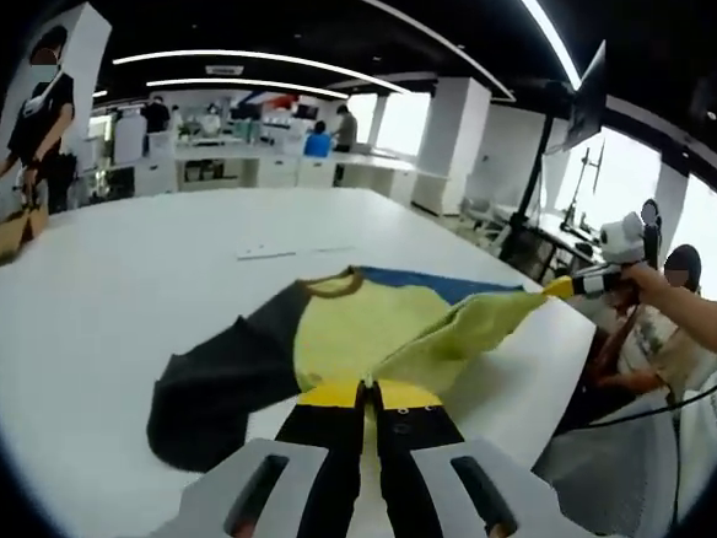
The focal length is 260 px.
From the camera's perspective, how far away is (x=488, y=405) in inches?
10.82

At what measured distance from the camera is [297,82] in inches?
196.72

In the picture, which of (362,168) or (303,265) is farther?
(362,168)

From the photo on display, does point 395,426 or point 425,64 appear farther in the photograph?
point 425,64

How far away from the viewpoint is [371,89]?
5199mm

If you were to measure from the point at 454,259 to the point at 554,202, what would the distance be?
4.245 m

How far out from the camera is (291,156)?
2.273 metres

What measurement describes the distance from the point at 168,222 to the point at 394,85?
5.413m

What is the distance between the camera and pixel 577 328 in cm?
47.2

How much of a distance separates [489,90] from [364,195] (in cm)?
421.6

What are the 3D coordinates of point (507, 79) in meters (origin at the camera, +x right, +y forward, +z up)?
(2.341, 2.813, 3.045)

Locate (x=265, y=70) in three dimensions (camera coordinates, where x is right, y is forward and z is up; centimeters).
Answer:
(-211.1, 430.9, 442.5)

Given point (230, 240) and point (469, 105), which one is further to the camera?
point (469, 105)

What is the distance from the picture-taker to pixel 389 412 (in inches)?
3.30

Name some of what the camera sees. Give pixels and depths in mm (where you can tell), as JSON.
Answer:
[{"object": "garment", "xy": [356, 331], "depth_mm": 370}, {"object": "dark sleeve", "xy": [215, 380], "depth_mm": 232}, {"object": "desk", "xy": [111, 300]}]

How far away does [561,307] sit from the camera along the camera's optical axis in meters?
0.557

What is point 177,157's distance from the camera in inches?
68.28

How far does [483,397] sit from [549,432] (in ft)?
0.397
